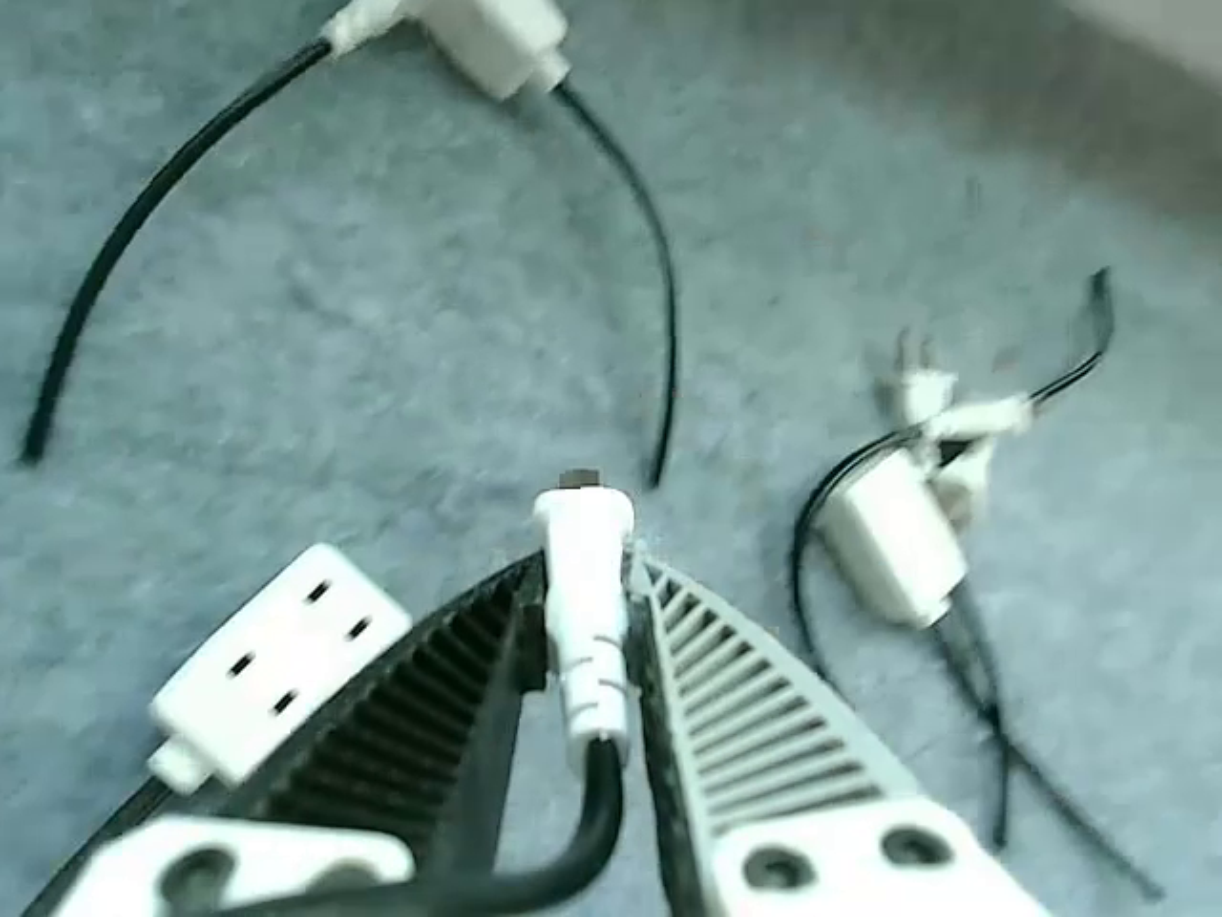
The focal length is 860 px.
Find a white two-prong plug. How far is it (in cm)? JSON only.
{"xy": [583, 612], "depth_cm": 11.6}
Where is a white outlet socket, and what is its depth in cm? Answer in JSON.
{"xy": [277, 660], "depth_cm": 18.2}
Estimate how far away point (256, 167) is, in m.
0.221
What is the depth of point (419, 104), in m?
0.247
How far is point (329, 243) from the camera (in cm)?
22.5
